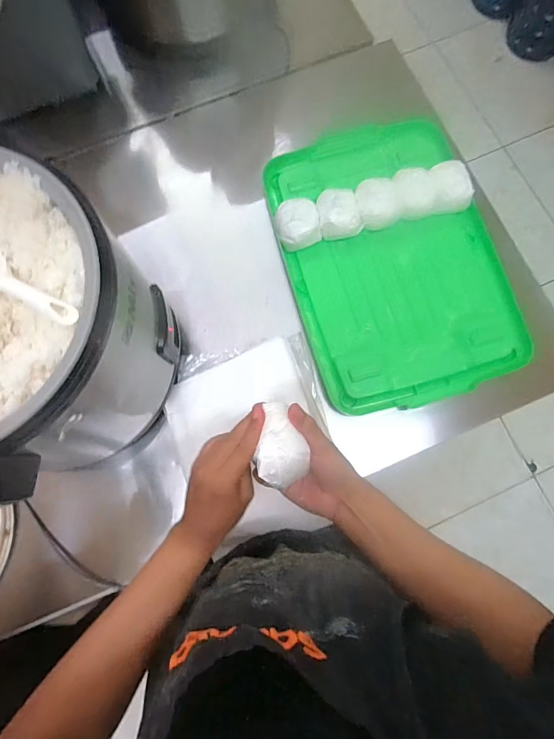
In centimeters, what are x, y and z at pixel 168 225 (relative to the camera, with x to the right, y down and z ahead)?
(-22.4, -29.8, 83.4)

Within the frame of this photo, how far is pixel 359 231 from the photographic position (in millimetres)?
762

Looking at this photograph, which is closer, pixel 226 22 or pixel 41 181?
pixel 41 181

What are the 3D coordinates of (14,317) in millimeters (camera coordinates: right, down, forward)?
(-306, -61, 468)

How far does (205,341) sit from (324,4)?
803mm

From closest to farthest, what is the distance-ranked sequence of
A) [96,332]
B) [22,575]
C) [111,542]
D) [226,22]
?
[96,332], [22,575], [111,542], [226,22]

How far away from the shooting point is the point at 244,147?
3.200 feet

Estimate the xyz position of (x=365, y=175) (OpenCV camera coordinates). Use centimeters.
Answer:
(17.2, -37.9, 78.3)

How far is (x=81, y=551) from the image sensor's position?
0.771 meters

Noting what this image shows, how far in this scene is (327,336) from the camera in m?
0.726

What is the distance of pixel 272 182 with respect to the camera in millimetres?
795

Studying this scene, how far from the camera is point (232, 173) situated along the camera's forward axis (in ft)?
3.285

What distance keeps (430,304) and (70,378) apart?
610 mm

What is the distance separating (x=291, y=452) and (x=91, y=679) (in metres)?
0.268

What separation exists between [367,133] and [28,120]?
2.192 ft

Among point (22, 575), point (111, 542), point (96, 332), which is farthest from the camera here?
point (111, 542)

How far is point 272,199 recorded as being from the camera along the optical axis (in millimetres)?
795

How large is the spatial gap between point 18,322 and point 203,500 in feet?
0.981

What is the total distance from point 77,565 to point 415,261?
0.866 m

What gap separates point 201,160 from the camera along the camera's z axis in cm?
96.9

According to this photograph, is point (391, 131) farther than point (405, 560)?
Yes

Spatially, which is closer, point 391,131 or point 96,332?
point 96,332

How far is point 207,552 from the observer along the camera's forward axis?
427 mm
